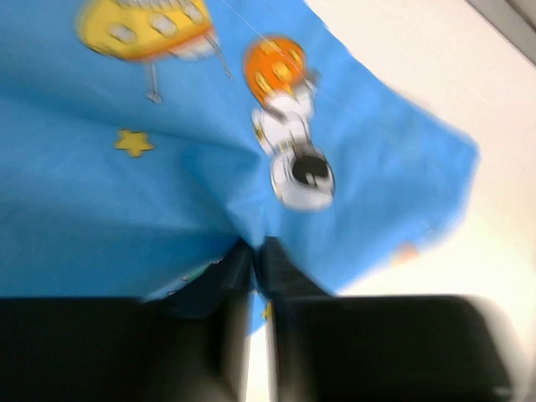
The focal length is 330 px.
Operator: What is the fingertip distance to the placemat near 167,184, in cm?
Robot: 4.7 cm.
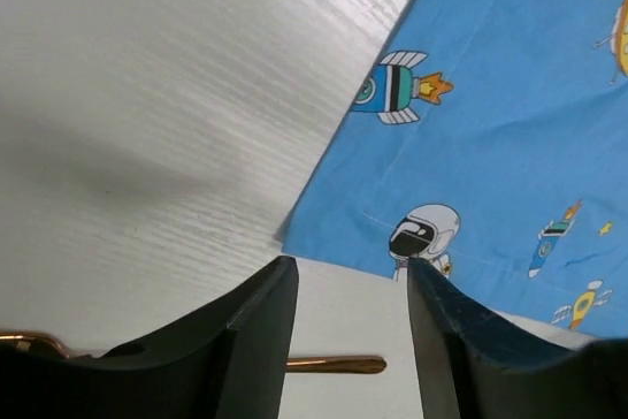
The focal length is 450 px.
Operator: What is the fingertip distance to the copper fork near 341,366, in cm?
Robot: 10.6 cm.
